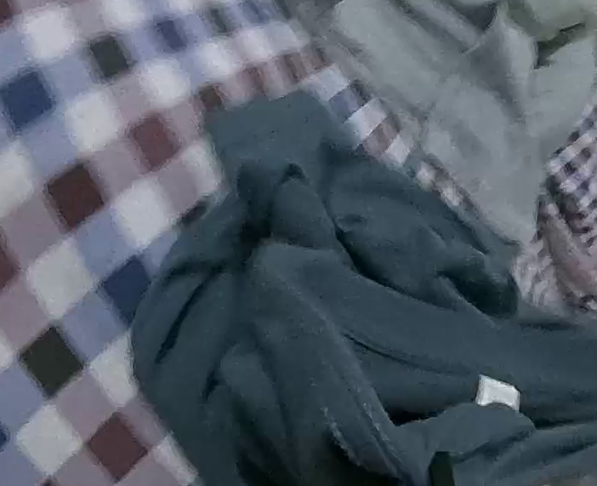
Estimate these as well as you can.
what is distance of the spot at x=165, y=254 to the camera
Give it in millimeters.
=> 233 millimeters
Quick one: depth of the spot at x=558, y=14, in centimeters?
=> 62 centimeters
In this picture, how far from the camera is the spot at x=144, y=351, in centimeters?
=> 22 centimeters
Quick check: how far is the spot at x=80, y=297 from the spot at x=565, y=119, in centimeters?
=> 70 centimeters
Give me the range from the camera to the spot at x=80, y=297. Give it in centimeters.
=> 21 centimeters
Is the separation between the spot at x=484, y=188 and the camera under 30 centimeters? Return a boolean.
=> false
